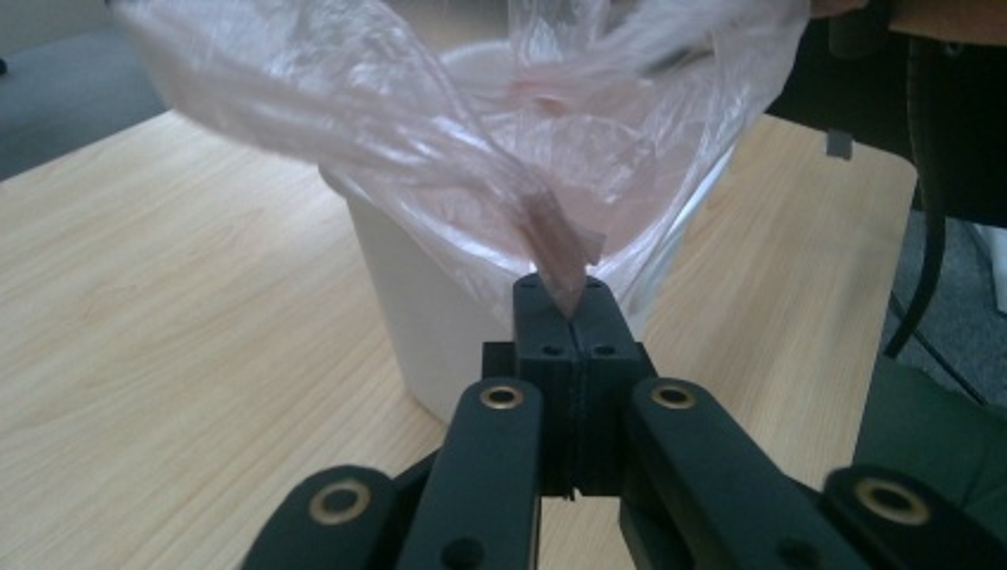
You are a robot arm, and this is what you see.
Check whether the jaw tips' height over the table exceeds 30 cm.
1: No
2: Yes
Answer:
1: No
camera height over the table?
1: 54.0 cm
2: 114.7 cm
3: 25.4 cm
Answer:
3: 25.4 cm
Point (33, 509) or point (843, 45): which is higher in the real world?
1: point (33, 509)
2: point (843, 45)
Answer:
2: point (843, 45)
